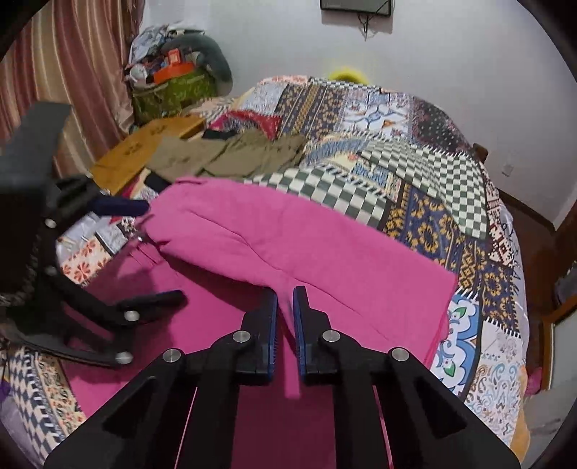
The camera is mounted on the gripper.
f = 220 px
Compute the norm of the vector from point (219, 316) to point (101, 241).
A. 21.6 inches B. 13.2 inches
B
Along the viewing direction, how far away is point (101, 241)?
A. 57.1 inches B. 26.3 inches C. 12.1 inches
C
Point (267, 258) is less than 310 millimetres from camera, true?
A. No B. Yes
B
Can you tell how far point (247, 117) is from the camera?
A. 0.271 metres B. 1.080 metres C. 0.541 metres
C
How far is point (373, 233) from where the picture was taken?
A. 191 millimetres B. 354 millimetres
A
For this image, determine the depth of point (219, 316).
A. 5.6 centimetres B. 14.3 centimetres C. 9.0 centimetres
B
